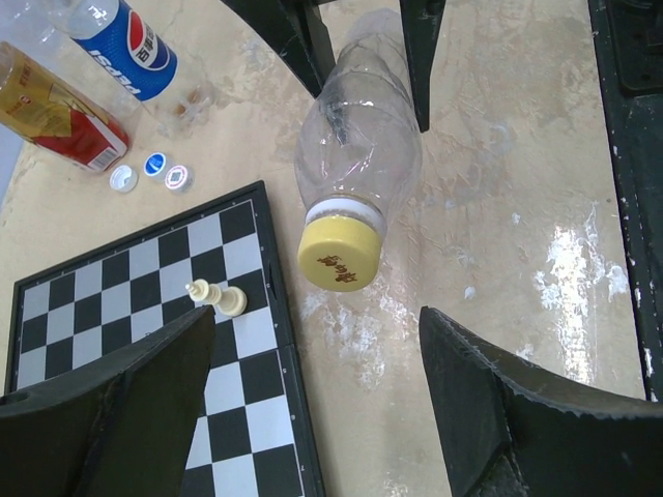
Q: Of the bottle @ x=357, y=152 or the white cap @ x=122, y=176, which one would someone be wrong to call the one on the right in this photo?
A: The white cap
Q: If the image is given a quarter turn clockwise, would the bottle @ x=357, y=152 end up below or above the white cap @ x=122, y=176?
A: Below
